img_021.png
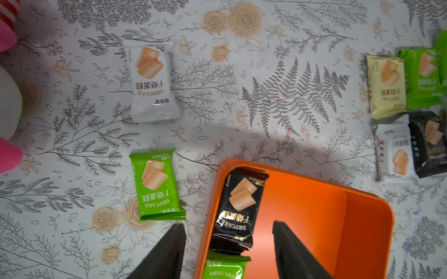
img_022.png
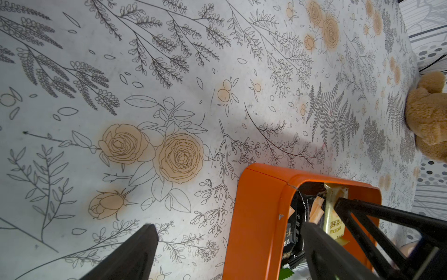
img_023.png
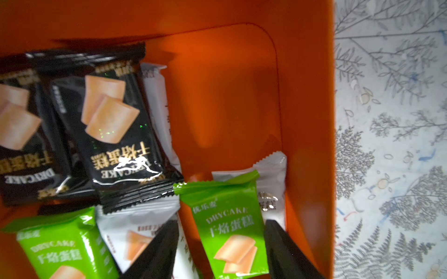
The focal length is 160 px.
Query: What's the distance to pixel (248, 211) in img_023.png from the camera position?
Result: approx. 9.8cm
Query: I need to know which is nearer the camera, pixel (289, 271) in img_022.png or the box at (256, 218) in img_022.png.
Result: the box at (256, 218) in img_022.png
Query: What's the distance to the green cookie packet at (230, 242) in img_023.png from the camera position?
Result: approx. 10.2cm
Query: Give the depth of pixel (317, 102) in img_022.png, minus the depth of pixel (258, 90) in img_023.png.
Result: 10.7cm
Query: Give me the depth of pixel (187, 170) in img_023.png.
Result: approx. 12.3cm
